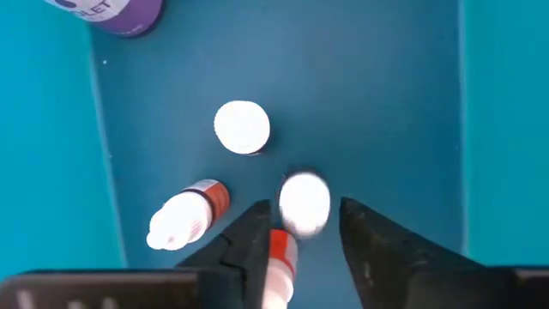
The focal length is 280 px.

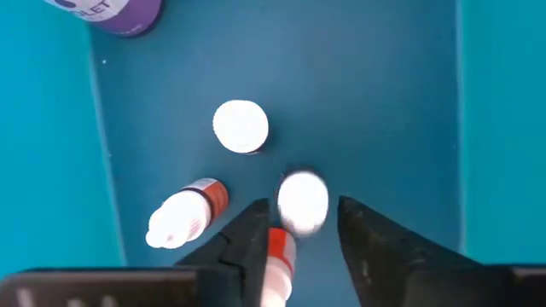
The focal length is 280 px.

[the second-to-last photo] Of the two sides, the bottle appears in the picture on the left.
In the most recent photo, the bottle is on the left.
